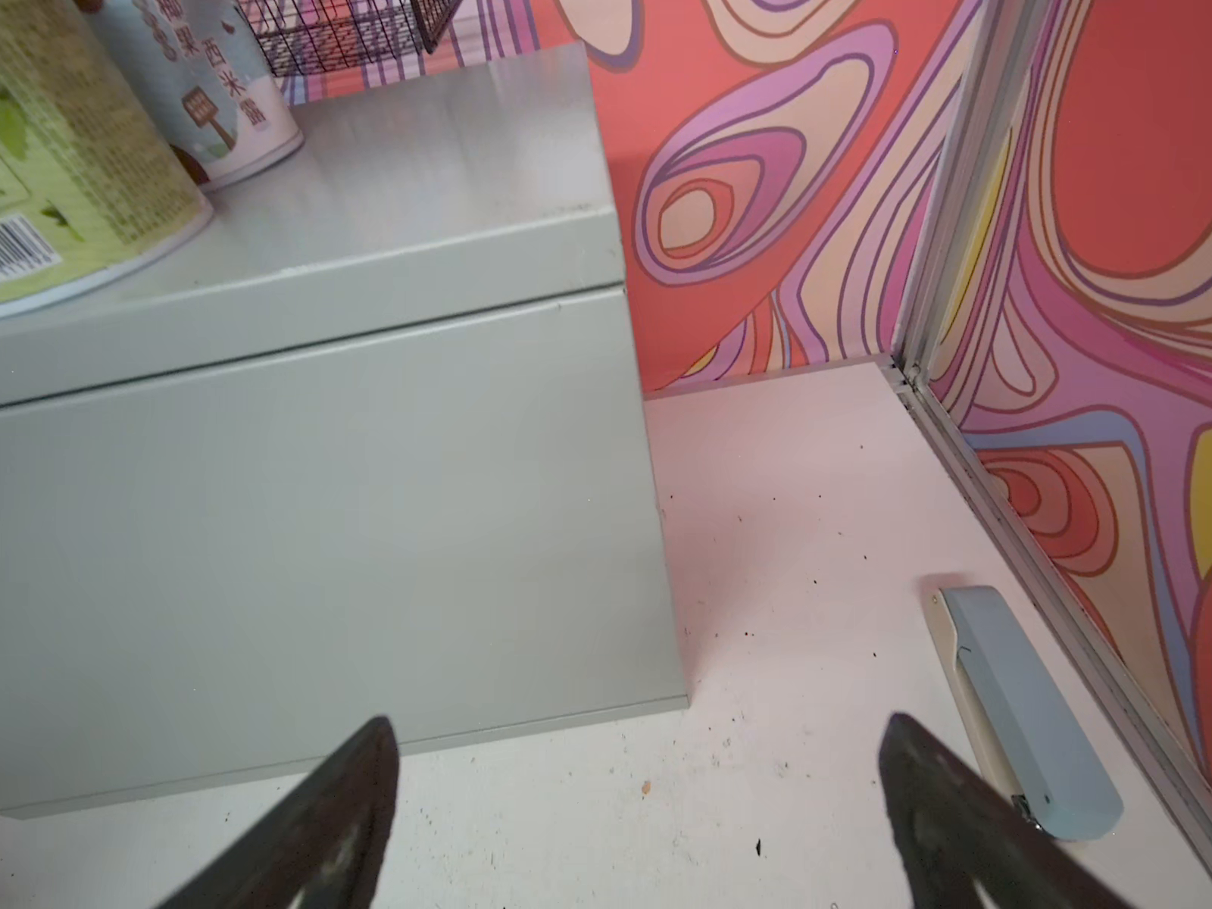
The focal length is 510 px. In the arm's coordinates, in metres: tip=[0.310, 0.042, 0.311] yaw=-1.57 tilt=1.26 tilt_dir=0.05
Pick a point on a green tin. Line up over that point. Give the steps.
Green tin: pixel (49, 158)
Spot straight below the gripper: below the image
Error right in the image ≈ -0.139 m
Error up in the image ≈ 0.113 m
Image right, in the arm's axes = (cos(yaw), sin(yaw)) = (cos(-1.57), sin(-1.57)) = (0.001, -1.000)
Image up, in the arm's axes = (-sin(yaw), cos(yaw)) = (1.000, 0.001)
Move = error right · image right + error up · image up = -0.139 · (0.001, -1.000) + 0.113 · (1.000, 0.001) = (0.113, 0.139) m
Goal = tip + move = (0.310, 0.042) + (0.113, 0.139) = (0.423, 0.181) m
Distance to move = √(0.113² + 0.139²) = 0.179 m
Lined up before the move (within 0.02 m)? 0.179 ≥ 0.02, so no
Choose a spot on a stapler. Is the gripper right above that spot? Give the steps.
Stapler: pixel (1028, 709)
Spot straight below the gripper: below the image
Error right in the image ≈ 0.203 m
Error up in the image ≈ 0.079 m
Image right, in the arm's axes = (cos(yaw), sin(yaw)) = (cos(-1.57), sin(-1.57)) = (0.001, -1.000)
Image up, in the arm's axes = (-sin(yaw), cos(yaw)) = (1.000, 0.001)
Move = error right · image right + error up · image up = 0.203 · (0.001, -1.000) + 0.079 · (1.000, 0.001) = (0.079, -0.203) m
Goal = tip + move = (0.310, 0.042) + (0.079, -0.203) = (0.389, -0.161) m
Distance to move = √(0.079² + (-0.203)²) = 0.218 m
Lined up (within 0.02 m)? 0.218 ≥ 0.02, so no
